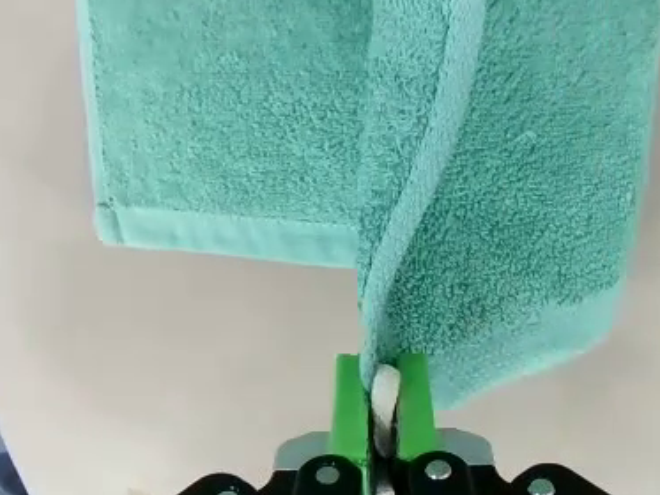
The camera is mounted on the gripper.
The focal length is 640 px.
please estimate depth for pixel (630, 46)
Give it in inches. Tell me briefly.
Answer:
Looks like 7.3 inches.
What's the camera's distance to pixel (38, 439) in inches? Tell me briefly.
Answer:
I'd estimate 14.2 inches.
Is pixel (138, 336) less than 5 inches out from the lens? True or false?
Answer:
False.
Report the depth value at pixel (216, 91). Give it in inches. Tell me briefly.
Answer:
The camera is 9.1 inches from pixel (216, 91).
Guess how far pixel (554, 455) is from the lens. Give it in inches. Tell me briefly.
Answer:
The camera is 11.0 inches from pixel (554, 455).
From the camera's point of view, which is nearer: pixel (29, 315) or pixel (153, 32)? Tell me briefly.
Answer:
That's pixel (153, 32).
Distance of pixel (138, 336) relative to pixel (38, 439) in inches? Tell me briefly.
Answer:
That's roughly 5.3 inches.
